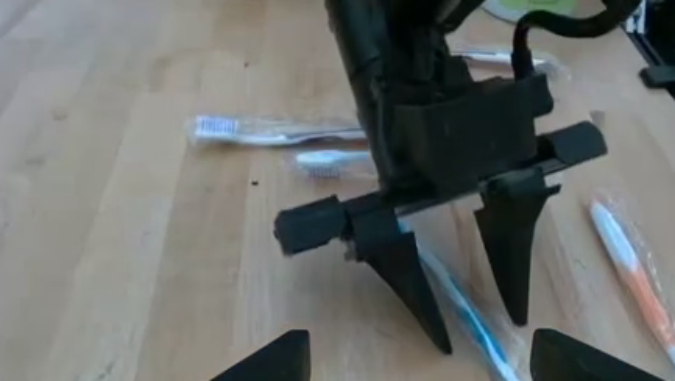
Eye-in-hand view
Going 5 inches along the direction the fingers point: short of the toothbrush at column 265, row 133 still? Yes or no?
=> yes
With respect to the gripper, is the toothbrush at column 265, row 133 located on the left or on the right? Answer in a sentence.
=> The toothbrush at column 265, row 133 is positioned to the gripper's left.
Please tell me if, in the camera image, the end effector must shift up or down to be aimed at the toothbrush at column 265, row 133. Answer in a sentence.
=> In the wrist camera image, pointing straight at the toothbrush at column 265, row 133 requires the gripper to move up.
